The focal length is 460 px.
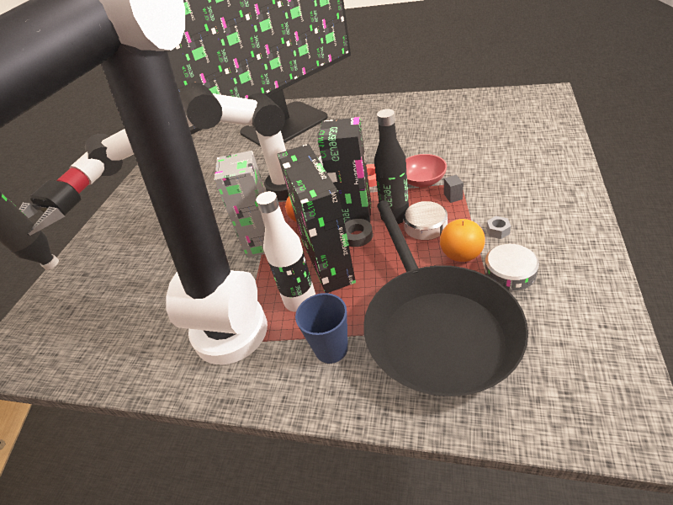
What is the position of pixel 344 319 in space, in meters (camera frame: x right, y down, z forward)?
(0.012, 0.097, 0.659)

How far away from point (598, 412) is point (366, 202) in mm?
520

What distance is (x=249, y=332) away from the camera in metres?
0.74

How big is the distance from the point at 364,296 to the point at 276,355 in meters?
0.18

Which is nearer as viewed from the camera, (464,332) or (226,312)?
(226,312)

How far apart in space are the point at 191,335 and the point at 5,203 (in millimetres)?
412

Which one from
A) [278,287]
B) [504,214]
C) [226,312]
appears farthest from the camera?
[504,214]

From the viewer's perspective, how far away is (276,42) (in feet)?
3.85

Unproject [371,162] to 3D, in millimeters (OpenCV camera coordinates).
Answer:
(85, -220, 1108)

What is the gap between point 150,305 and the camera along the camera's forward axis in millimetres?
877

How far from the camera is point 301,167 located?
753 mm

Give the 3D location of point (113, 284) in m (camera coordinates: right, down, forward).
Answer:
(-0.460, 0.065, 0.938)

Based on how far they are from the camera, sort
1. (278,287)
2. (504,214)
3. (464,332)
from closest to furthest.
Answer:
(464,332), (278,287), (504,214)

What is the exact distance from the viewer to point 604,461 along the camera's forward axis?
55.8cm

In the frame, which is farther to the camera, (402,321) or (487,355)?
(402,321)

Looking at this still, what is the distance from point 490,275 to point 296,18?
845mm

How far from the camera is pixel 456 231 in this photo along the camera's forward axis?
787 millimetres

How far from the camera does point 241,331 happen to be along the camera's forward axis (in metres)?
0.72

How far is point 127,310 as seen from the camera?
2.872ft

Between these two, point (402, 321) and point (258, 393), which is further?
point (402, 321)

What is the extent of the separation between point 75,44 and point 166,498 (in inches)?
57.84

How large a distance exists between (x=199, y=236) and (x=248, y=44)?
0.70 metres

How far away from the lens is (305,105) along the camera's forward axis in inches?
53.56
